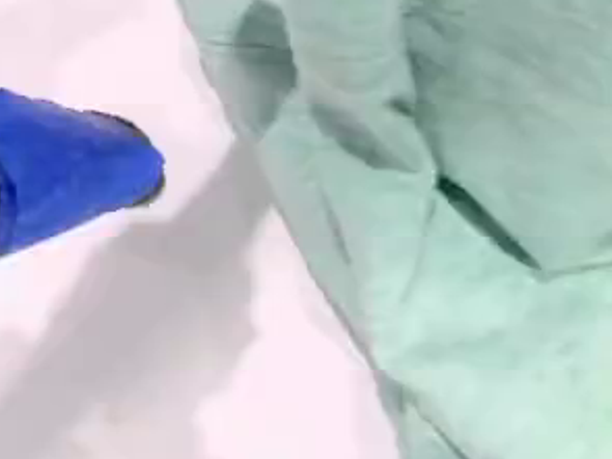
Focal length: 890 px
Query: Which one is farther, camera-wise: point [581, 366] or point [123, 408]?
Result: Point [123, 408].
Query: Along the viewing direction, how far away is point [13, 441]? Measure in millimeters.
Result: 218 millimetres.
Query: So how far is point [581, 366] from point [216, 306]? Measure in millimeters.
Result: 81 millimetres.
Query: From the camera's point of view, is point [480, 316] or point [216, 306] farther away?
Result: Point [216, 306].
Query: So which is further, point [75, 36] or point [254, 370]?
Result: Point [75, 36].
Query: How far is point [75, 36] away from point [123, 408]? Measure in millimeters.
Result: 106 millimetres.
